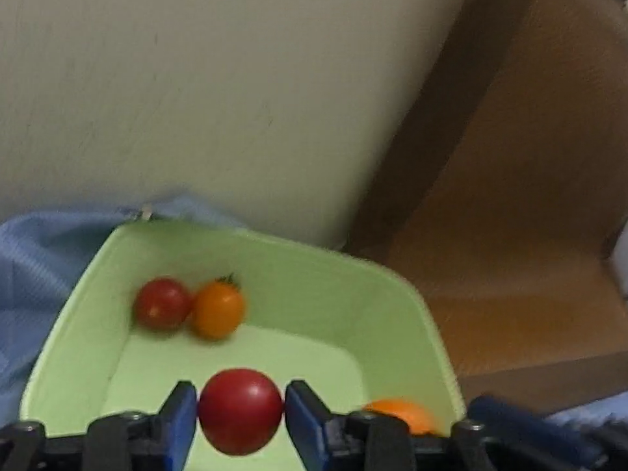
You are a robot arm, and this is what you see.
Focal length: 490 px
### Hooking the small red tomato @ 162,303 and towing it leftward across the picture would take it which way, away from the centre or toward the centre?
away from the centre

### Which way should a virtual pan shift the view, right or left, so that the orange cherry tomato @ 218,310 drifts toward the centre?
left

